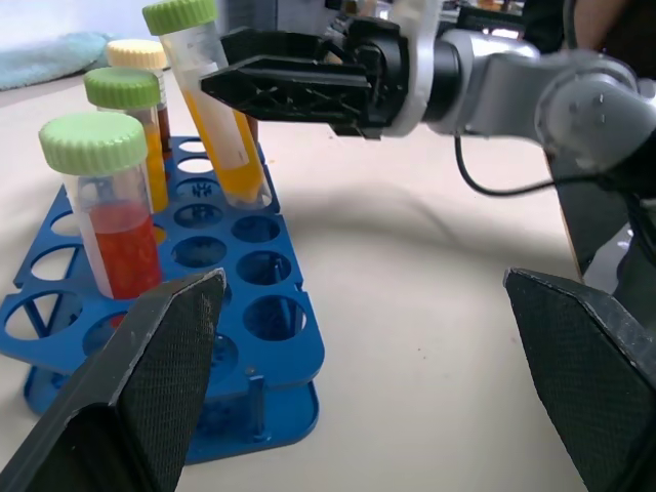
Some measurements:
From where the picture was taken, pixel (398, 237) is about 320 mm away.
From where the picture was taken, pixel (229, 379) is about 152 mm away.
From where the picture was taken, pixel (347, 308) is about 252 mm away.
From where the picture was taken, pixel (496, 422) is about 198 mm away.
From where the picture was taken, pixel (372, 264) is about 288 mm away.
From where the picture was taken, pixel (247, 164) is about 236 mm away.
